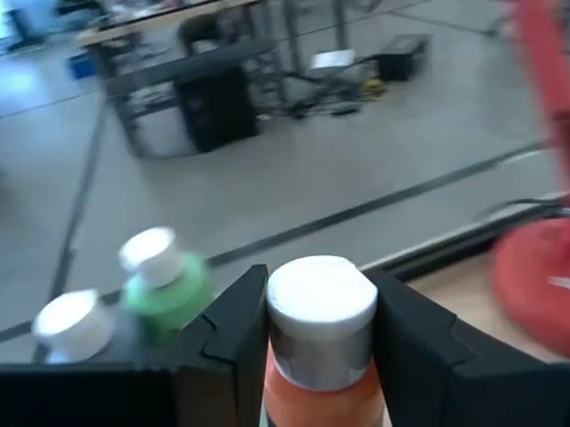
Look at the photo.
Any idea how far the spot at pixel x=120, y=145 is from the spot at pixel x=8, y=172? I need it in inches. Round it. 35 inches.
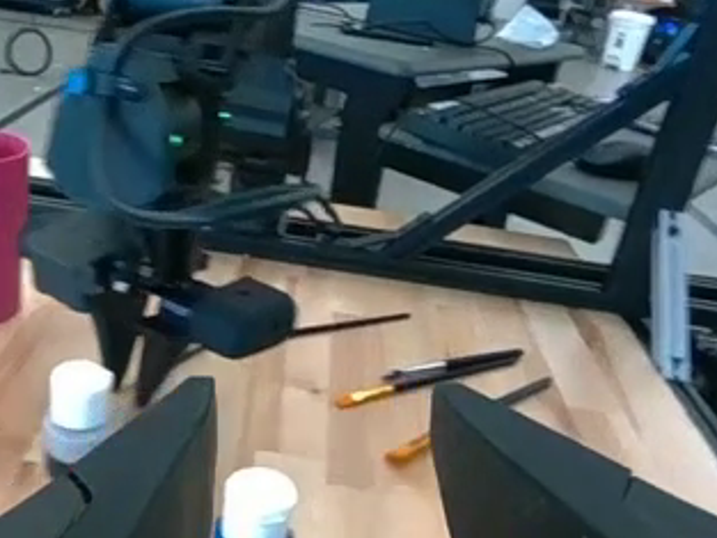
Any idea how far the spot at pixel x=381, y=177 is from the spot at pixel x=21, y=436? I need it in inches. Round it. 28 inches.
